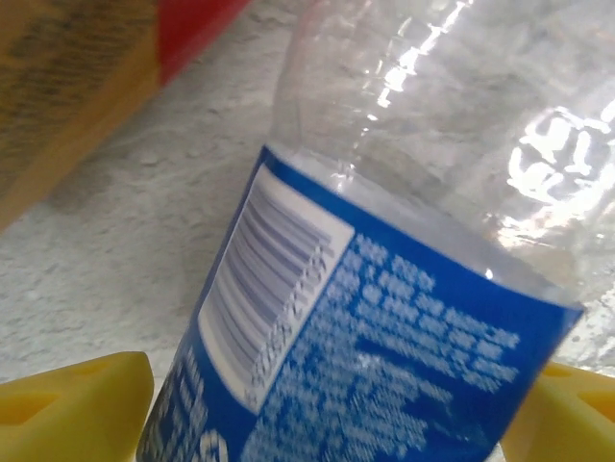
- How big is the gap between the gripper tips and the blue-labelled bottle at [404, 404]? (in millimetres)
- 38 millimetres from the fingertips.
